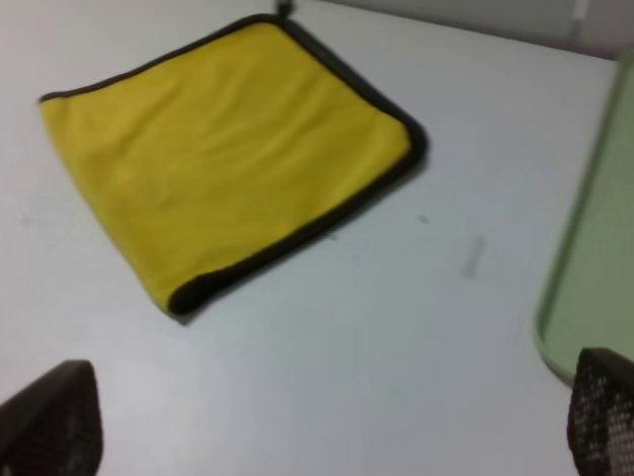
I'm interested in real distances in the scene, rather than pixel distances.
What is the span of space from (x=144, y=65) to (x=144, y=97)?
4.8 centimetres

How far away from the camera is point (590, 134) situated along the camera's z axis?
0.495m

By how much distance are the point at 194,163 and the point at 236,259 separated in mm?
108

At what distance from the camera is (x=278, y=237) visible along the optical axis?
46.0 centimetres

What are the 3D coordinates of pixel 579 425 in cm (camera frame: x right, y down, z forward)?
(4.6, 3.3, 10.9)

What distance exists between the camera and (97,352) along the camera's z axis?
0.433 metres

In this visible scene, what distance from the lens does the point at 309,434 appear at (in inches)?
14.88

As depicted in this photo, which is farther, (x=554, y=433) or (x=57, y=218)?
(x=57, y=218)

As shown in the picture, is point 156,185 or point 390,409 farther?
point 156,185

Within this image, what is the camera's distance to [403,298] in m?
0.427

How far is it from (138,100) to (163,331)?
0.235 metres

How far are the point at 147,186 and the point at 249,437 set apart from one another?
0.748 ft

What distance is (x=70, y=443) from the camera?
3.81 inches

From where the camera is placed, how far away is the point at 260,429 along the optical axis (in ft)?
1.255

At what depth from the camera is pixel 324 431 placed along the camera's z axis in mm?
378

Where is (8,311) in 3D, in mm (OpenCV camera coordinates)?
(-230, 55, 465)

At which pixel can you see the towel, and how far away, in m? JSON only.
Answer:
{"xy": [226, 149], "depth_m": 0.520}
